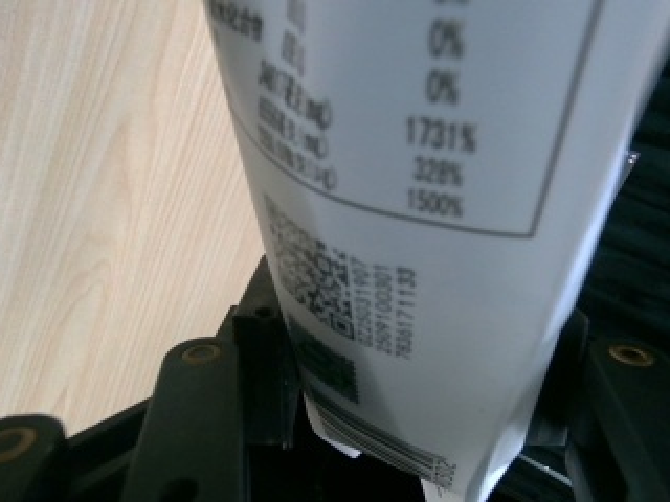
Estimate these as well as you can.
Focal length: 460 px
[INFO] camera depth of the pouch at (428, 210): 5.2cm
[INFO] measured depth of point (105, 195): 22.5cm
[INFO] point (405, 321) to the pouch at (428, 210) straight line: 1.9cm
